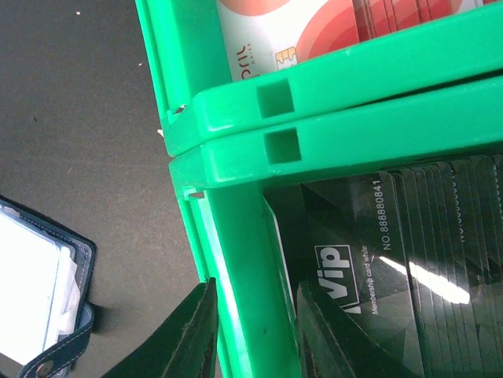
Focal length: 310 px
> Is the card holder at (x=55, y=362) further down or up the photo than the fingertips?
down
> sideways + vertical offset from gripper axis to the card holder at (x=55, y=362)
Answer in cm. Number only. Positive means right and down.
[-11.2, 9.0]
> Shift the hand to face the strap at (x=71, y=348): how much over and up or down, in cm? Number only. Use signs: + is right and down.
[-10.8, 9.0]
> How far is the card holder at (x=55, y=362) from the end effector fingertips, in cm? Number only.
14.9
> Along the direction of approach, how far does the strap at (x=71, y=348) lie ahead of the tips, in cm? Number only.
4.7
